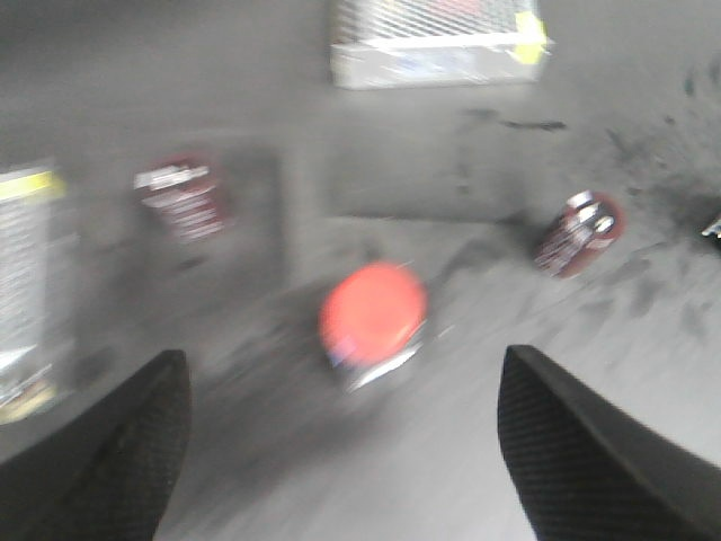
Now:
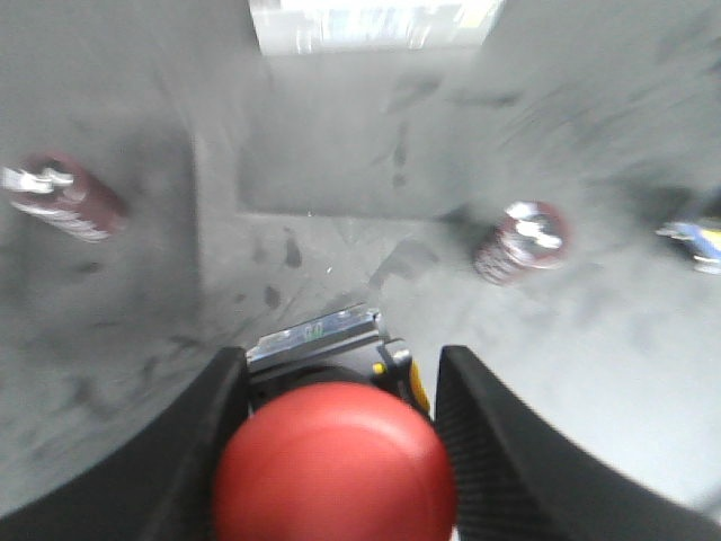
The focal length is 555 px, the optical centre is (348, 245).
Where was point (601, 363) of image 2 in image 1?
[656, 346]
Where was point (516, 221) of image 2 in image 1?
[574, 210]
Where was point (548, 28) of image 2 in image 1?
[587, 67]
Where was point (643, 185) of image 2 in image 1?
[682, 194]
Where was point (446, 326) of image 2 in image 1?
[511, 314]
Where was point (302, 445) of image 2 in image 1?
moved
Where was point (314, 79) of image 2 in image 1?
[386, 108]
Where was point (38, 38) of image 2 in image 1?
[153, 77]
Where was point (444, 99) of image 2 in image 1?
[500, 124]
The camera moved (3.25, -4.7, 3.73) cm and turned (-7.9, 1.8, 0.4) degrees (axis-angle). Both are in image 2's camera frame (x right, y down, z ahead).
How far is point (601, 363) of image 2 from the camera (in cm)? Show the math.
Same point in image 1: (656, 346)
Lens distortion: small
With the camera's turn undone = (656, 346) rotated by (7.9, -1.8, -0.4) degrees = (630, 265)
Disparity in y = 265 − 363 = -98 px
Pixels from centre = 265 − 245 = 20 px
Depth = (focal length × move down − pixels from centre × move ahead) / disparity = (555 × (-4.7) − 20 × 3.73) / (-98) = (-2608.5 − 74.6) / (-98) = -2683.1 / (-98) = 27.4 cm
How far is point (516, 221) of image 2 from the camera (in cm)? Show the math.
Same point in image 1: (574, 210)
Lens distortion: small
With the camera's turn undone = (574, 210) rotated by (7.9, -1.8, -0.4) degrees = (557, 131)
Disparity in y = 131 − 221 = -90 px
Pixels from centre = 131 − 245 = -114 px
Depth = (focal length × move down − pixels from centre × move ahead) / disparity = (555 × (-4.7) − (-114) × 3.73) / (-90) = (-2608.5 − (-425.22)) / (-90) = -2183.28 / (-90) = 24.3 cm
